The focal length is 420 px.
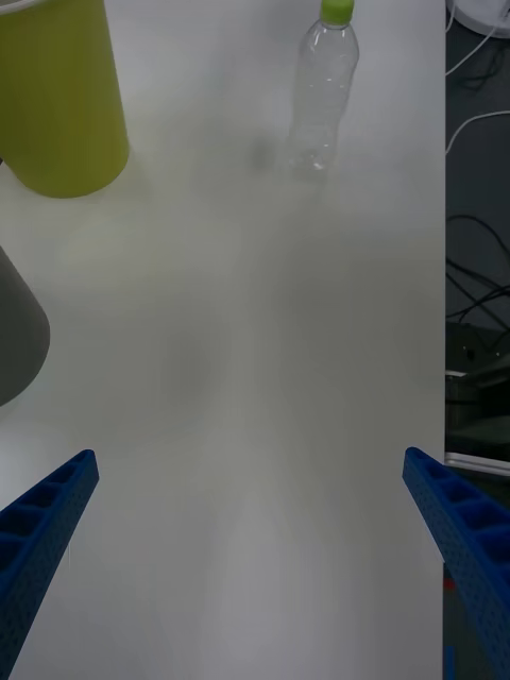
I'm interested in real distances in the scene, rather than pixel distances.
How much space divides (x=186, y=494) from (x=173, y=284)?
0.235 metres

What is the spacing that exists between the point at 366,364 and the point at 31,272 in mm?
406

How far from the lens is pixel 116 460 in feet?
1.355

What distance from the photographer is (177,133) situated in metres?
0.589

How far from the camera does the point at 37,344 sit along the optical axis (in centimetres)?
42.9

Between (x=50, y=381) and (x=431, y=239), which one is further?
(x=431, y=239)

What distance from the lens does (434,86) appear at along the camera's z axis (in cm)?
63.7

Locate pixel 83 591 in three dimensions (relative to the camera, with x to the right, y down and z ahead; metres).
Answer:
(-0.153, 0.224, 0.371)

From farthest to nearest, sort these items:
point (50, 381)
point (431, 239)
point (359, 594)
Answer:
1. point (431, 239)
2. point (50, 381)
3. point (359, 594)

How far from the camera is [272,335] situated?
46.5cm

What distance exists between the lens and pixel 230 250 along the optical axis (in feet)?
1.671

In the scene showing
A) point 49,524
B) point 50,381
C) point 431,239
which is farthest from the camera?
point 431,239

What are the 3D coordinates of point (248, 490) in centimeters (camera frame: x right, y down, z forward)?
(-0.5, 14.3, 40.3)

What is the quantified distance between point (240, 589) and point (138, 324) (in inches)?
11.21

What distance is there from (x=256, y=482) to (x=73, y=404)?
0.205 m

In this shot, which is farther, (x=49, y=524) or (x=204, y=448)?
(x=204, y=448)

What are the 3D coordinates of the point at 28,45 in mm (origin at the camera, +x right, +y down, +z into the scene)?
(-190, -251, 349)

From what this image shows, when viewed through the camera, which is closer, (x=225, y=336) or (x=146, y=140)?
(x=225, y=336)

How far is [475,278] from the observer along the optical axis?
1487 millimetres

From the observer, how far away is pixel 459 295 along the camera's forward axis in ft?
4.795

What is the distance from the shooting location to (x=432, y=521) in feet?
0.445

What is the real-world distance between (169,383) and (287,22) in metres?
0.631

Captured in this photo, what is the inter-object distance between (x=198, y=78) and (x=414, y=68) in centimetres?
34.0
